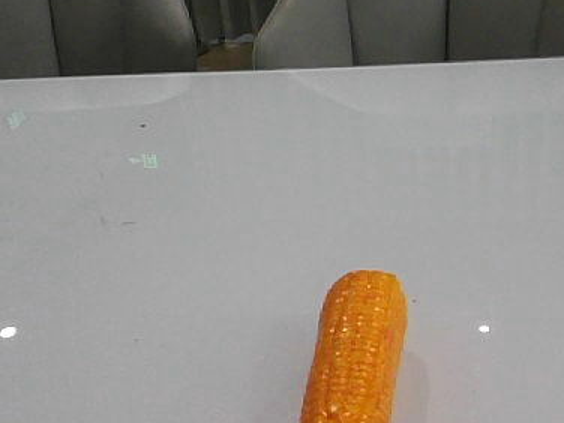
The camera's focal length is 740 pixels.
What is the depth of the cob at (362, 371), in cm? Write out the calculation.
Physical size ≈ 4.0 cm
Endpoints: (313, 363), (398, 378)
Size in pixels = √((398 - 313)² + (378 - 363)²) = 86 px
Depth = focal length × physical size / size in pixels = 740 × 4.0 / 86 = 34.4 cm
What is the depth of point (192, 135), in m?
0.703
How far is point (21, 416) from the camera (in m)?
0.373
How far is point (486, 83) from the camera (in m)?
0.778
